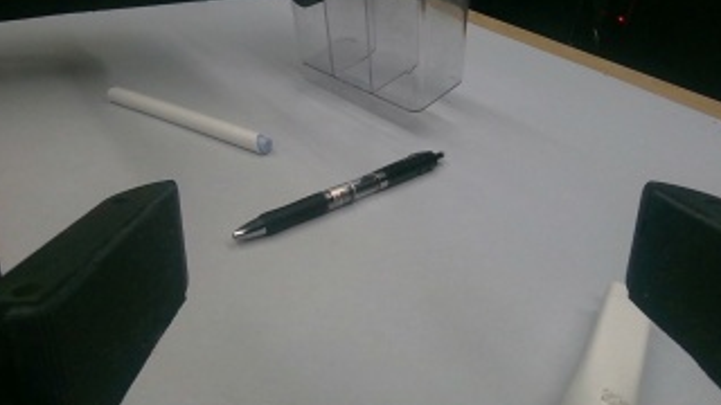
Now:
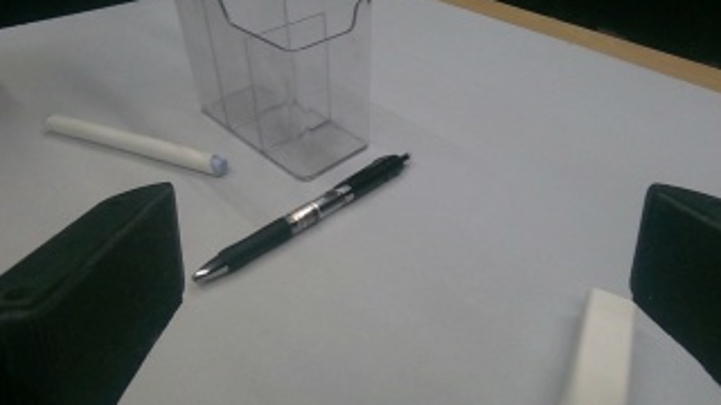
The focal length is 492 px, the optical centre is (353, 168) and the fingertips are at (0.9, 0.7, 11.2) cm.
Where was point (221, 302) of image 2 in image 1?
[255, 263]
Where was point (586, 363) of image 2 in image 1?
[602, 348]
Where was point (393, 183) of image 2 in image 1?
[426, 177]
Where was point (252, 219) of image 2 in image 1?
[291, 193]
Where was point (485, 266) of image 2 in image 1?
[508, 258]
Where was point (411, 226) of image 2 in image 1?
[440, 215]
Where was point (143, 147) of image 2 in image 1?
[194, 123]
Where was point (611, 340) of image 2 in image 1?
[628, 330]
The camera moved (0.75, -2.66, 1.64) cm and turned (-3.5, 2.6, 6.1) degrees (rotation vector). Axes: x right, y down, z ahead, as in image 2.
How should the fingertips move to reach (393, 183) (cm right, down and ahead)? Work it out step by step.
Match in image 1: (426, 177)
Lens distortion: small
Corrected for the turn = (426, 177) rotated by (3.5, -2.6, -6.1) degrees = (402, 140)
Shift in y = 140 − 183 = -43 px
Pixels from centre = 140 − 168 = -28 px
Depth = (focal length × move down − pixels from centre × move ahead) ÷ shift = (492 × (-2.66) − (-28) × 1.64) ÷ (-43) = (-1308.72 − (-45.92)) ÷ (-43) = -1262.8 ÷ (-43) = 29.4 cm
Right of the camera = (x − centre x) × depth ÷ focal length = (393 − 353) × 29.4 ÷ 492 = 2.4 cm
Down from the camera = (y − centre y) × depth ÷ focal length = (183 − 168) × 29.4 ÷ 492 = 0.9 cm
From the fingertips = (right, down, depth) − fingertips = (2.4, 0.9, 29.4) − (0.9, 0.7, 11.2) = (1.5, 0.2, 18.2) cm
Would the fingertips close on that exact spot? no
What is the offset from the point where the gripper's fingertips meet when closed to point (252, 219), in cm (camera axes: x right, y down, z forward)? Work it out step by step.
Match in image 1: (291, 193)
Lens distortion: small
Corrected for the turn = (291, 193) rotated by (3.5, -2.6, -6.1) degrees = (270, 171)
Shift in y = 171 − 219 = -48 px
Pixels from centre = 171 − 168 = 3 px
Depth = (focal length × move down − pixels from centre × move ahead) ÷ shift = (492 × (-2.66) − 3 × 1.64) ÷ (-48) = (-1308.72 − 4.92) ÷ (-48) = -1313.64 ÷ (-48) = 27.4 cm
Right of the camera = (x − centre x) × depth ÷ focal length = (252 − 353) × 27.4 ÷ 492 = -5.6 cm
Down from the camera = (y − centre y) × depth ÷ focal length = (219 − 168) × 27.4 ÷ 492 = 2.8 cm
From the fingertips = (right, down, depth) − fingertips = (-5.6, 2.8, 27.4) − (0.9, 0.7, 11.2) = (-6.5, 2.1, 16.2) cm
Would the fingertips close on that exact spot? no
